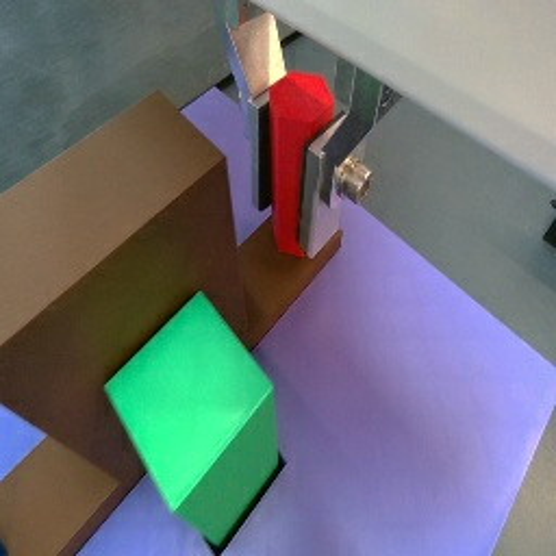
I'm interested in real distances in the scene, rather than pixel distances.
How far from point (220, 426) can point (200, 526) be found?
0.026 meters

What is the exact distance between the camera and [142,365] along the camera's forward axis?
84 mm

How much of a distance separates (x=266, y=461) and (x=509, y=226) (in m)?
0.230

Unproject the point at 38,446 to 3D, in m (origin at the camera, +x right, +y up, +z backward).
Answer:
(-0.085, -0.045, -0.122)

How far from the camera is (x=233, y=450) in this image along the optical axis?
0.079 meters

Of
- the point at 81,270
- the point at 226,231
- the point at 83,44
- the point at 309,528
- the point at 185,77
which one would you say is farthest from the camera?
the point at 185,77

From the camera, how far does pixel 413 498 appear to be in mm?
119

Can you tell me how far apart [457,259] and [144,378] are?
21.7 centimetres

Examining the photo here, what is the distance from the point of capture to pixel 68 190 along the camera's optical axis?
0.078 m

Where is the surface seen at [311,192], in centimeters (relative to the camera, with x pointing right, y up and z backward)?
(1.5, 2.4, -12.3)

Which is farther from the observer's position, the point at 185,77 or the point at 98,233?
the point at 185,77

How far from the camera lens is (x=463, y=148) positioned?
0.279 metres

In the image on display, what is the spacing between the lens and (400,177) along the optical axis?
267 mm

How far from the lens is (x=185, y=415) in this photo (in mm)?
78

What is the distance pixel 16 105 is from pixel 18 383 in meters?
0.254

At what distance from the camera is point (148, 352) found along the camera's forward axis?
85mm

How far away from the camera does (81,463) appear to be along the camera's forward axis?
119 millimetres

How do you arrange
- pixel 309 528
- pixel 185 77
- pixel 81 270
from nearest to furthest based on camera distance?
pixel 81 270 < pixel 309 528 < pixel 185 77

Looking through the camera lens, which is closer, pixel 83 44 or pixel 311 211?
pixel 311 211

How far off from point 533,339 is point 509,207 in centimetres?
8.4

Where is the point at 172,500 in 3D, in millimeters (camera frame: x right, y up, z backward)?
(-20, -34, -70)

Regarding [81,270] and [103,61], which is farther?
[103,61]
